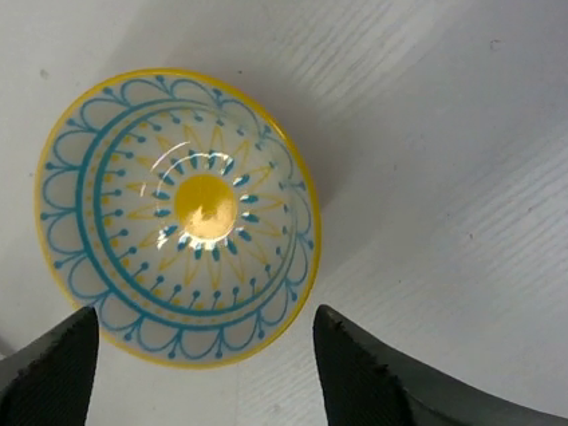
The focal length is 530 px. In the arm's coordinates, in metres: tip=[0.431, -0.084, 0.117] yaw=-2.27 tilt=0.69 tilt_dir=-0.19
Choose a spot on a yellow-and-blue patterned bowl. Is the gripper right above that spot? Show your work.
Yellow-and-blue patterned bowl: at (176, 198)
Spot straight below the gripper: (280, 237)
Error right in the image ≈ -0.051 m
Error up in the image ≈ 0.011 m
Image right, in the arm's axes = (cos(yaw), sin(yaw)) = (cos(-2.27), sin(-2.27)) = (-0.644, -0.765)
Image up, in the arm's axes = (-sin(yaw), cos(yaw)) = (0.765, -0.644)
Move = error right × image right + error up × image up = -0.051 × (-0.644, -0.765) + 0.011 × (0.765, -0.644) = (0.041, 0.032) m
Target = tip + move = (0.431, -0.084) + (0.041, 0.032) = (0.472, -0.052) m
Length of the move = √(0.041² + 0.032²) = 0.052 m
Lined up (within 0.02 m)? 0.052 ≥ 0.02, so no
